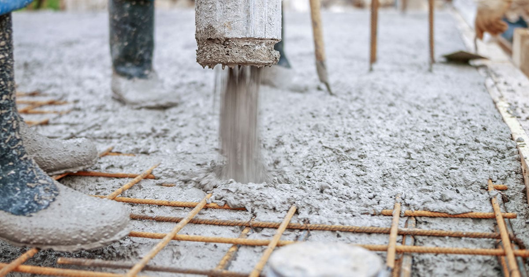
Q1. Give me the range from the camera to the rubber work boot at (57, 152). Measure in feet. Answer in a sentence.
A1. The rubber work boot at (57, 152) sits about 4.9 feet away.

